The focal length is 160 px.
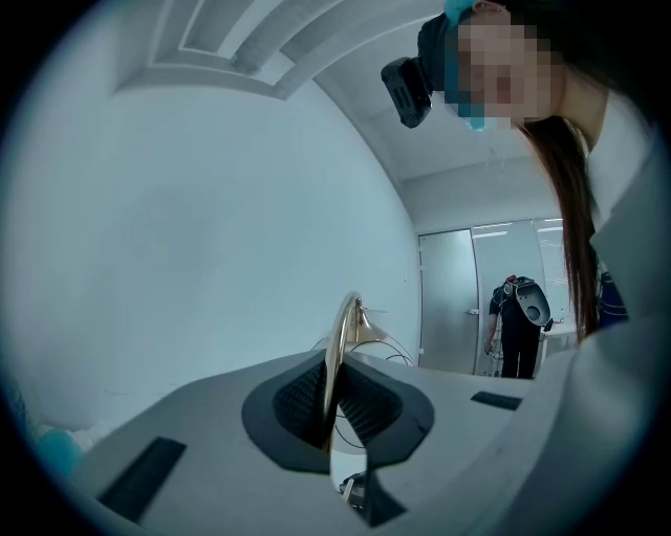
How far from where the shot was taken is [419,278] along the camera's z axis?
243.7 centimetres

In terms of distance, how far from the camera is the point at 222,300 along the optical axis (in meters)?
0.337

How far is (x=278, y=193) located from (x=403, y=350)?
5.876ft

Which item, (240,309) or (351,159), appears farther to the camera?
(351,159)

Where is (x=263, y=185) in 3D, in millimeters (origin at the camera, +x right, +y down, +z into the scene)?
(-229, -260, 439)

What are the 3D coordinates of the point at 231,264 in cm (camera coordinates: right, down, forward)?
(-26.9, -1.1, 36.1)

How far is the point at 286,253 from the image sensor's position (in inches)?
19.73

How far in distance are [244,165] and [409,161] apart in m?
2.794

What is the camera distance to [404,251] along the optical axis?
1754 mm

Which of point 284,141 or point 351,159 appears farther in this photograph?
point 351,159

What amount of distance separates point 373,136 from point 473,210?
1907mm

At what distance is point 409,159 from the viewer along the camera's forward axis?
217.7 cm

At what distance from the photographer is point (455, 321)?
201.2 cm

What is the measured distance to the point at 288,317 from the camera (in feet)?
1.608

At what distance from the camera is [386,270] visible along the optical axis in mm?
1217

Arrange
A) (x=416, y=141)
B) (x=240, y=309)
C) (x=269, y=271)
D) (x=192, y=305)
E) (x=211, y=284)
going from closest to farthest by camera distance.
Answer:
(x=192, y=305), (x=211, y=284), (x=240, y=309), (x=269, y=271), (x=416, y=141)

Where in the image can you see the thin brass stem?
(342, 345)

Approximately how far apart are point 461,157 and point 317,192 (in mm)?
2850
